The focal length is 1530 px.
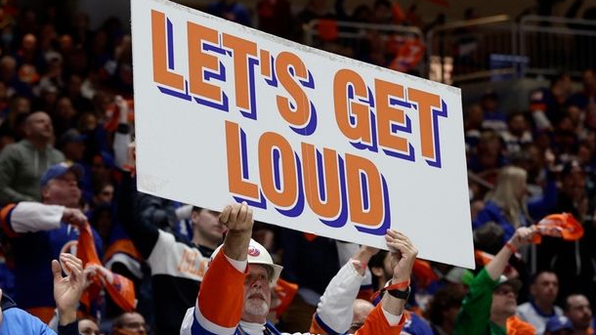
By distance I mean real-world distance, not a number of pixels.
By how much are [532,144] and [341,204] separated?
34.0 feet

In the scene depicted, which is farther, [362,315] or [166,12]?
[362,315]

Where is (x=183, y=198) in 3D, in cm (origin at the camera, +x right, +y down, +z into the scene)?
(-35, 10, 472)

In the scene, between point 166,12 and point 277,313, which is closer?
point 166,12

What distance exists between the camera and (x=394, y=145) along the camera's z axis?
18.3 feet

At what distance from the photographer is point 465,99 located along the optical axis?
61.2ft

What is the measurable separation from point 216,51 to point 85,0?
11.7 meters

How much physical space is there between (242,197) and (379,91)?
2.97 feet

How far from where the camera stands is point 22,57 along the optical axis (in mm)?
14370

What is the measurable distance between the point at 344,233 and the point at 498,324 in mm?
3170

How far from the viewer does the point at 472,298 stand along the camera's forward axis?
25.7 feet

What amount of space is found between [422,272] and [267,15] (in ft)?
25.8

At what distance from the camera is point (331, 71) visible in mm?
5460

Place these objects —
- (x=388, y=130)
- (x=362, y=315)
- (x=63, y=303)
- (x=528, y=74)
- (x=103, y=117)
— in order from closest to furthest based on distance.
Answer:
(x=63, y=303), (x=388, y=130), (x=362, y=315), (x=103, y=117), (x=528, y=74)

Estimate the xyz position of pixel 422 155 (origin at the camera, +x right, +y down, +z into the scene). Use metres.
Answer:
(0.46, -0.04, 5.65)

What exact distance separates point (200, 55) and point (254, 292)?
2.86ft

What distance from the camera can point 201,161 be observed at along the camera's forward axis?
4.85 meters

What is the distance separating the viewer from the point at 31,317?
4.89 m

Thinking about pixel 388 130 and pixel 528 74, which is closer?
pixel 388 130

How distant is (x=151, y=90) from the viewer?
482 cm

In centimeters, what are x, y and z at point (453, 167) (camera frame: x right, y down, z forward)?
(59, 0, 574)

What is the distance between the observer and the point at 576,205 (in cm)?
1252

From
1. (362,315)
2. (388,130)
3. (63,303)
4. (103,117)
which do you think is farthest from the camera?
(103,117)
